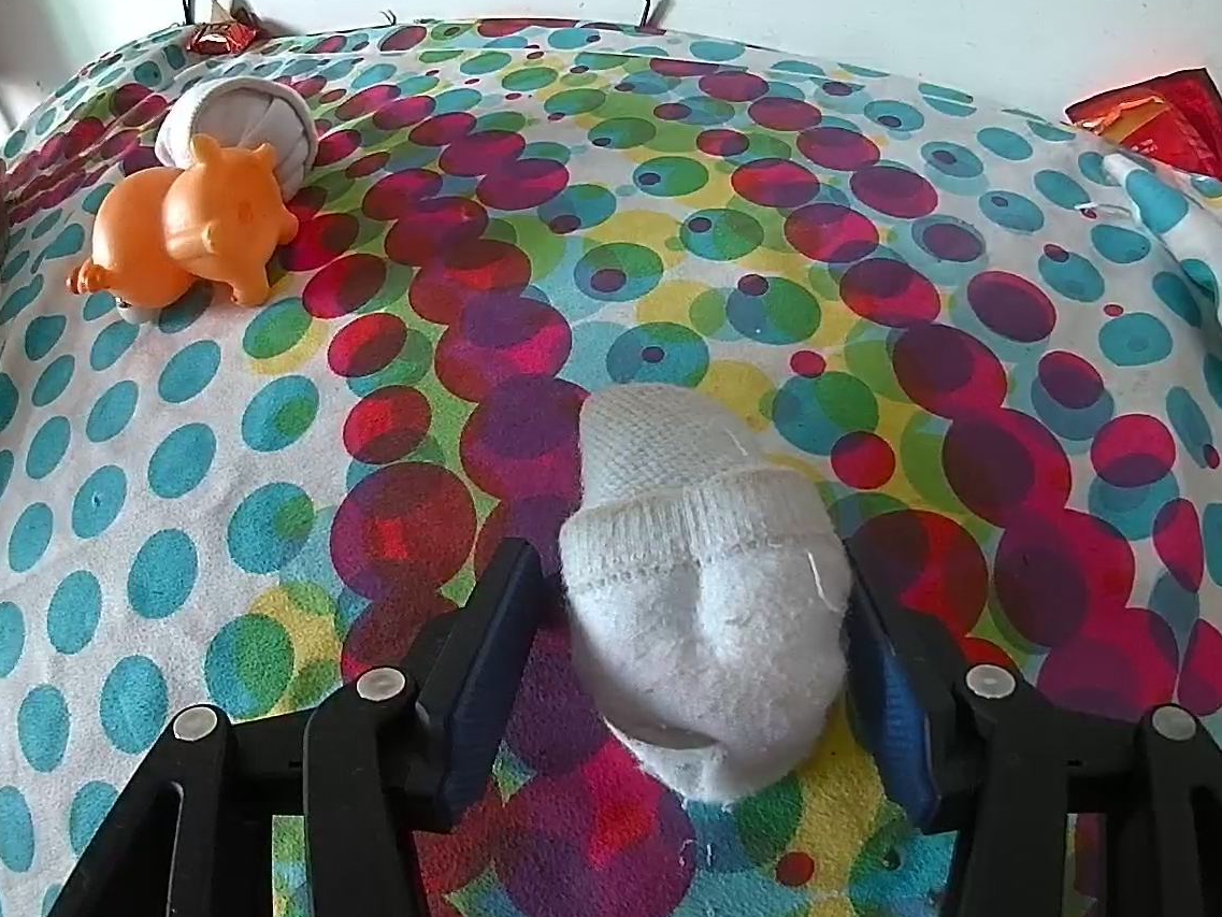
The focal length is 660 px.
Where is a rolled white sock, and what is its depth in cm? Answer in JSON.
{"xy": [701, 582], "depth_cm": 9.1}
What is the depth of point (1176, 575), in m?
0.12
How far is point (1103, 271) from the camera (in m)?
0.18
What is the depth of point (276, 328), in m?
0.17
